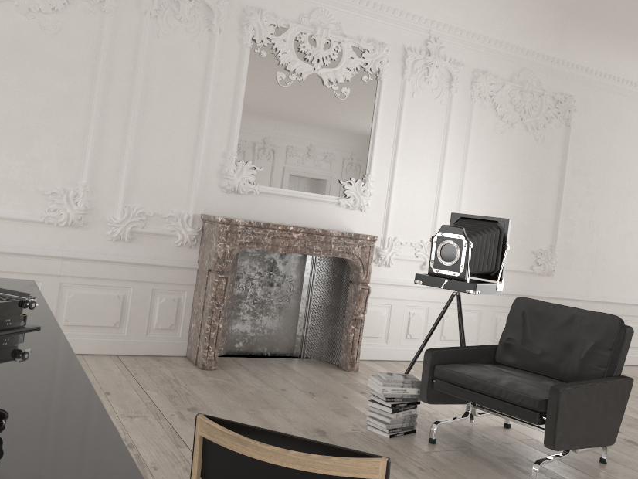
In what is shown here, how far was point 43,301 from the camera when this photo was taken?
2.68m

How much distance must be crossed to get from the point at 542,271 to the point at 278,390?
3859 mm

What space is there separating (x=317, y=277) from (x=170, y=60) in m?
2.39

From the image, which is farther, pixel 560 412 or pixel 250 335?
pixel 250 335

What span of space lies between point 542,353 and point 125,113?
12.1ft

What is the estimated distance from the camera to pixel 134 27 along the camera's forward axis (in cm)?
552

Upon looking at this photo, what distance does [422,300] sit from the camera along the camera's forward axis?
23.1 ft

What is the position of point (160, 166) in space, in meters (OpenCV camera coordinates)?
(-1.33, -0.61, 5.73)

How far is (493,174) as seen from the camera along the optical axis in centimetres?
734

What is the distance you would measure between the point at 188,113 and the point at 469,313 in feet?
12.0

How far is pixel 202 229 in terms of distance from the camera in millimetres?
5923

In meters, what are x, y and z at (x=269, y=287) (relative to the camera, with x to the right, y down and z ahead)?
(-0.46, 0.44, 6.39)

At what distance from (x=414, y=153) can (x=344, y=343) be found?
204 cm

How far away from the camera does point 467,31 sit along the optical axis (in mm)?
7001

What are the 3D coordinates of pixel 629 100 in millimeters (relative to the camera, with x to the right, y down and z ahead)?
(3780, -1699, 8191)

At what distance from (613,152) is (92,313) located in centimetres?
619

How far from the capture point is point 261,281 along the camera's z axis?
20.8ft

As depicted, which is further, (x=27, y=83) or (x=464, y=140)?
(x=464, y=140)

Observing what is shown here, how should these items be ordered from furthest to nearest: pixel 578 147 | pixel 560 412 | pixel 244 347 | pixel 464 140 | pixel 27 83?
pixel 578 147
pixel 464 140
pixel 244 347
pixel 27 83
pixel 560 412

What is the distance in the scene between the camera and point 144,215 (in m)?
5.71

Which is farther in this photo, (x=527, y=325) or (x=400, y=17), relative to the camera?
(x=400, y=17)

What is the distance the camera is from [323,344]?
6495 mm

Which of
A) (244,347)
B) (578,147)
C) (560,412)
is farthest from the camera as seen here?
(578,147)
